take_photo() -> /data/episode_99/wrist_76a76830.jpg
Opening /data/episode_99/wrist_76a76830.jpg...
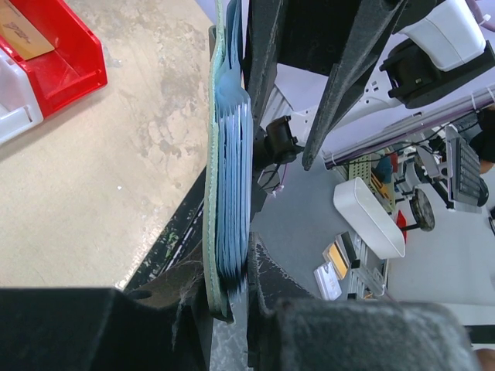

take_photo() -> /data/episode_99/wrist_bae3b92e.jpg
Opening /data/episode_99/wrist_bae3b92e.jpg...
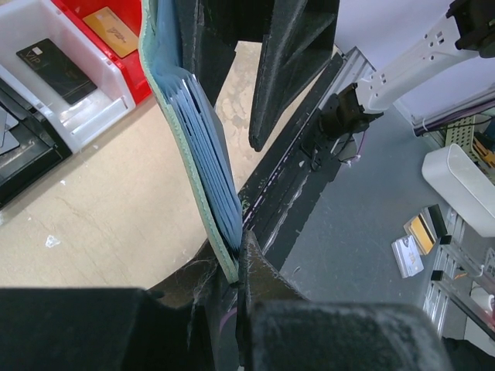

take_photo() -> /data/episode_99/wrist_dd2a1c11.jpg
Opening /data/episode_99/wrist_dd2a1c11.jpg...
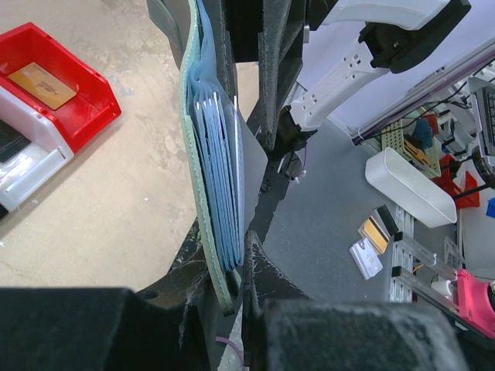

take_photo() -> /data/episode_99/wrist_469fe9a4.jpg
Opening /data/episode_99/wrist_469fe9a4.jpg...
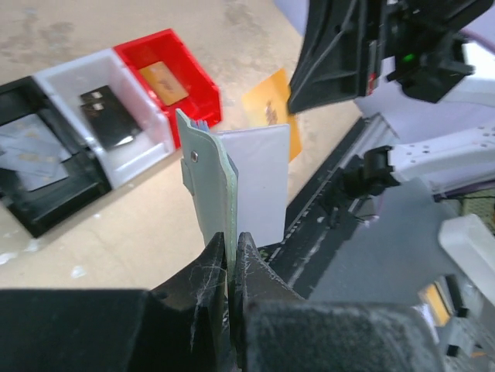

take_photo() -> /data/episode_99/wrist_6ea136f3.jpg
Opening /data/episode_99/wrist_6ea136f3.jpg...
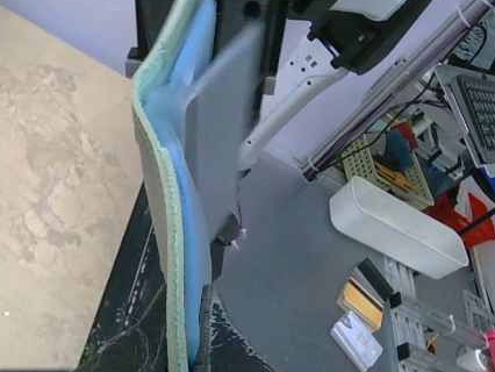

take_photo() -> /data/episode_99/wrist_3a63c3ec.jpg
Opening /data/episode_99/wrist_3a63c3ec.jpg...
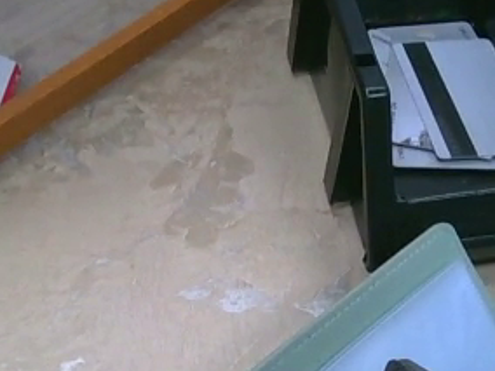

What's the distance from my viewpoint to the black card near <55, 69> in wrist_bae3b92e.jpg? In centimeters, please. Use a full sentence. The range from the camera to the black card near <55, 69> in wrist_bae3b92e.jpg is 45.7 centimetres.
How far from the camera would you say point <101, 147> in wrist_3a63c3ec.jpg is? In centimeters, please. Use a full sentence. Along the camera's viewing axis, point <101, 147> in wrist_3a63c3ec.jpg is 33.1 centimetres out.
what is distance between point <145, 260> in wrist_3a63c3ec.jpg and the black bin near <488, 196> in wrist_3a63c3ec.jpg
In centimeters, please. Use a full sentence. A straight line from point <145, 260> in wrist_3a63c3ec.jpg to the black bin near <488, 196> in wrist_3a63c3ec.jpg would be 14.0 centimetres long.
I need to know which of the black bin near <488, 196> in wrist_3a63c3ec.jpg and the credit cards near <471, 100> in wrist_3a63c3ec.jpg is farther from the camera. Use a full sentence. In terms of distance to the camera, between the black bin near <488, 196> in wrist_3a63c3ec.jpg and the credit cards near <471, 100> in wrist_3a63c3ec.jpg the larger belongs to the credit cards.
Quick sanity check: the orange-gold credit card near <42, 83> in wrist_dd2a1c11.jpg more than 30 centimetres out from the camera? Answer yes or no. Yes.
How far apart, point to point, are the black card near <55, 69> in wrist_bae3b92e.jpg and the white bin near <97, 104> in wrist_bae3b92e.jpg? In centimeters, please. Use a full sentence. The estimated distance from the white bin near <97, 104> in wrist_bae3b92e.jpg to the black card near <55, 69> in wrist_bae3b92e.jpg is 7.7 centimetres.
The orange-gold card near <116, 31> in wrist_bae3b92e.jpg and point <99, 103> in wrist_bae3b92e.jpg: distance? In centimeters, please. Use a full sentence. A string stretched from the orange-gold card near <116, 31> in wrist_bae3b92e.jpg to point <99, 103> in wrist_bae3b92e.jpg would measure 14.4 centimetres.
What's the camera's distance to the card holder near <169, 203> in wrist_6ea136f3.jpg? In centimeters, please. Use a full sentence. Seen from the camera, the card holder near <169, 203> in wrist_6ea136f3.jpg lies at a depth of 9.8 centimetres.
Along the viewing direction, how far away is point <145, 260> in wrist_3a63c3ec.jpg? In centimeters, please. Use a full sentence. Relative to the camera, point <145, 260> in wrist_3a63c3ec.jpg sits at a depth of 28.8 centimetres.
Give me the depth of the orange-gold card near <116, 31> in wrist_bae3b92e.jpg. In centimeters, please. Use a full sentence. The orange-gold card near <116, 31> in wrist_bae3b92e.jpg is at a depth of 51.7 centimetres.
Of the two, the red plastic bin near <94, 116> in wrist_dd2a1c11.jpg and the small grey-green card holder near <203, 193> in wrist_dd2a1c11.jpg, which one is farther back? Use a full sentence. Looking at the red plastic bin near <94, 116> in wrist_dd2a1c11.jpg and the small grey-green card holder near <203, 193> in wrist_dd2a1c11.jpg, the one further back is the red plastic bin.
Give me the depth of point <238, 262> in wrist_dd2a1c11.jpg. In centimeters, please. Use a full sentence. Seen from the camera, point <238, 262> in wrist_dd2a1c11.jpg lies at a depth of 9.1 centimetres.
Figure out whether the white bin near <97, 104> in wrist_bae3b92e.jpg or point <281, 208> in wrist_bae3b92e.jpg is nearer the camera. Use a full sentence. Looking at point <281, 208> in wrist_bae3b92e.jpg and the white bin near <97, 104> in wrist_bae3b92e.jpg, the camera sits closer to the white bin near <97, 104> in wrist_bae3b92e.jpg.
